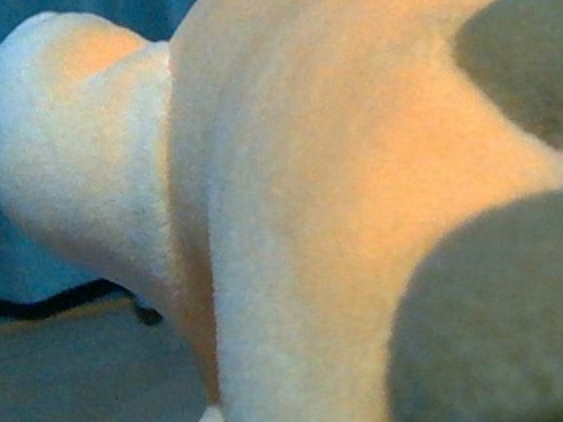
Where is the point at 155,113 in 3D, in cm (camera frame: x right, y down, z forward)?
(-1.9, -1.5, 12.1)

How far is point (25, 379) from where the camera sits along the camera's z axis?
1.012 m

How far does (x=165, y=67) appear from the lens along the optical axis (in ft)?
0.403

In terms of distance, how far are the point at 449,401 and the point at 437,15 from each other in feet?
0.120

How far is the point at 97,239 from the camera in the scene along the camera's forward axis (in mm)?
132

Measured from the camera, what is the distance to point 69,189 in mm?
130

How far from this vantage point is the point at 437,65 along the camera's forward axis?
0.215ft

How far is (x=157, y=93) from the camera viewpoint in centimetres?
12.1

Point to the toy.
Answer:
(373, 261)

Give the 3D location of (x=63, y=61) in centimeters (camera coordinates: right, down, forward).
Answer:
(-3.7, -2.5, 13.7)

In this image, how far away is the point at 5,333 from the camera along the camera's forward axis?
1.104 m

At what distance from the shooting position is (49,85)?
0.135 m
